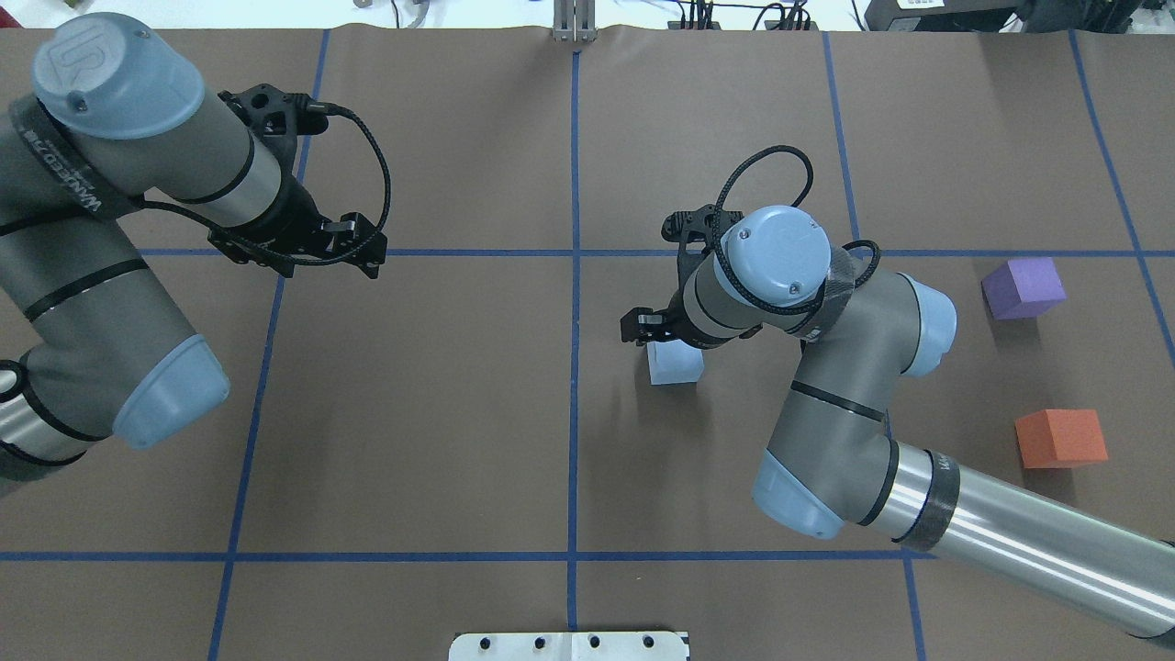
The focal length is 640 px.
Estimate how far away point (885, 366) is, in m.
0.497
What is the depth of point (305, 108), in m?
0.544
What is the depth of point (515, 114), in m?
0.981
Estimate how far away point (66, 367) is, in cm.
39.9
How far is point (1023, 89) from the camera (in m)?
1.013
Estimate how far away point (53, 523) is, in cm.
76.0
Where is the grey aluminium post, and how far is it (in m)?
(574, 21), 0.991 m
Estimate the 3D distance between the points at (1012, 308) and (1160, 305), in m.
0.228
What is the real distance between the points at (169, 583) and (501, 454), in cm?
40.1
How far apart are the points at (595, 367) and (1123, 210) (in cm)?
80.5
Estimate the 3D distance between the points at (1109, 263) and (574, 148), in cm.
77.7
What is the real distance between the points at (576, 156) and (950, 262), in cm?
55.3
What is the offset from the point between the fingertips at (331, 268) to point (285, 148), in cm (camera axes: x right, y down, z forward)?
2.4, -8.3, -15.3
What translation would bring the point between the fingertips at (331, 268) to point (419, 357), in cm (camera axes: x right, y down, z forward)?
4.8, 10.1, 17.0
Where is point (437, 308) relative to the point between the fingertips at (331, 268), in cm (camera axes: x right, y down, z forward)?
6.5, 3.5, 19.2
